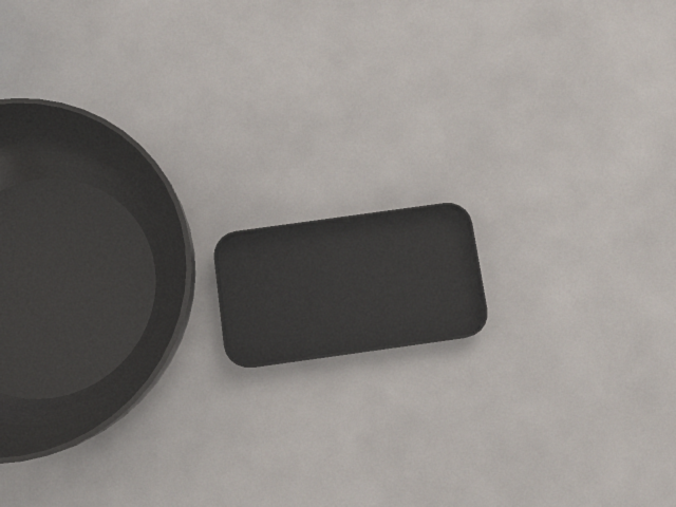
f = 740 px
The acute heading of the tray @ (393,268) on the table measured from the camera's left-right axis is 8°.
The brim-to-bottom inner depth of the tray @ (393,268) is 1.0cm.
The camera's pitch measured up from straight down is 10°.
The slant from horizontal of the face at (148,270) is 0°.
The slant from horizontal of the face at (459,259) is 0°.
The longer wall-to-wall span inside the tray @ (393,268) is 17.4cm.
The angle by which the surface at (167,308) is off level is 41°.
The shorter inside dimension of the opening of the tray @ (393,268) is 9.0cm.
